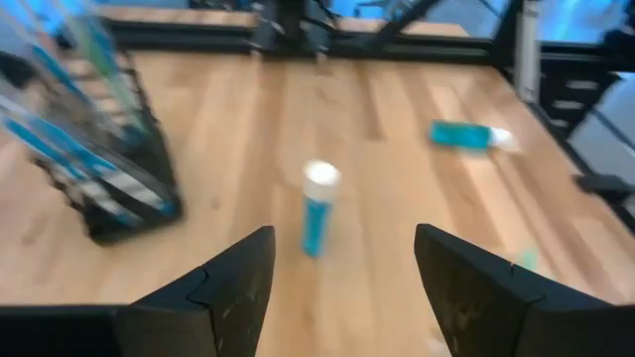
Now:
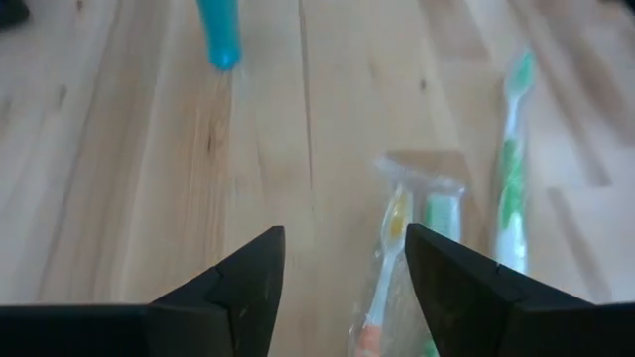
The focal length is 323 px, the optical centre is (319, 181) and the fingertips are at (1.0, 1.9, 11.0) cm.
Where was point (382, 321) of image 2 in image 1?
out of view
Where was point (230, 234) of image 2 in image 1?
out of view
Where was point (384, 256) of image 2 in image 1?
out of view
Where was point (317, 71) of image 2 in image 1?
[379, 262]
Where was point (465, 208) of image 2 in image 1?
out of view
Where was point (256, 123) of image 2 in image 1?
[339, 305]
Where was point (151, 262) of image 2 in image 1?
out of view
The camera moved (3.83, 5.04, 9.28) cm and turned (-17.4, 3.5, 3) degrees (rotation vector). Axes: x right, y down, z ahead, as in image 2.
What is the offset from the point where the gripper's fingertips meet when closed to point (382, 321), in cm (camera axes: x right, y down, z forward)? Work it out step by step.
In image 1: out of view, so can't triangulate
Depth: about 14.3 cm
Right of the camera = (x - centre x) * depth / focal length = (382 - 319) * 14.3 / 323 = 2.8 cm
Down from the camera = (y - centre y) * depth / focal length = (321 - 181) * 14.3 / 323 = 6.2 cm
From the fingertips = (right, down, depth) - fingertips = (2.8, 6.2, 14.3) - (1.0, 1.9, 11.0) = (1.8, 4.3, 3.3) cm
Between the fingers? no
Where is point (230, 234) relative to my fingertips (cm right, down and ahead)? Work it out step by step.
In image 1: out of view, so can't triangulate
Depth: about 15.5 cm
Right of the camera = (x - centre x) * depth / focal length = (230 - 319) * 15.5 / 323 = -4.3 cm
Down from the camera = (y - centre y) * depth / focal length = (234 - 181) * 15.5 / 323 = 2.5 cm
From the fingertips = (right, down, depth) - fingertips = (-4.3, 2.5, 15.5) - (1.0, 1.9, 11.0) = (-5.3, 0.6, 4.5) cm
Between the fingers? no
